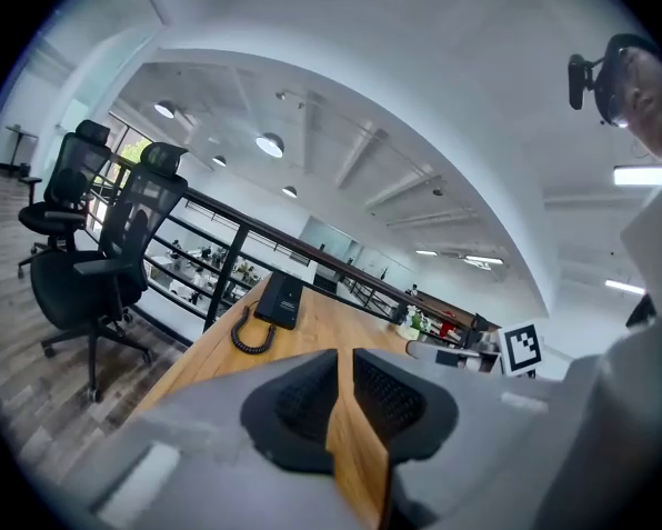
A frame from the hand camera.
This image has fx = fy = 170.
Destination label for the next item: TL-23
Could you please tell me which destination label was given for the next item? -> The destination label for the next item is TL-23.
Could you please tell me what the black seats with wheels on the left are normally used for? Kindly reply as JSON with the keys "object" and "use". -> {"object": "office chair", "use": "sitting at a desk or table while working"}
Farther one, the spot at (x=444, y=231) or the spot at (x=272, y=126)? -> the spot at (x=444, y=231)
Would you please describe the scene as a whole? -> This is a bright, white-walled office seen through a wide-angle lens, with gripper jaws in the foreground over a work surface. Rolling chairs stand to the left beside a dark railing, beyond which a lower area is visible. A person wearing headgear is partly in view at the upper right.
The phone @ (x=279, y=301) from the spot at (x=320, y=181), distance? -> 19 feet
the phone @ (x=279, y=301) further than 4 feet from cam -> no
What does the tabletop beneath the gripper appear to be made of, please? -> Light brown wood
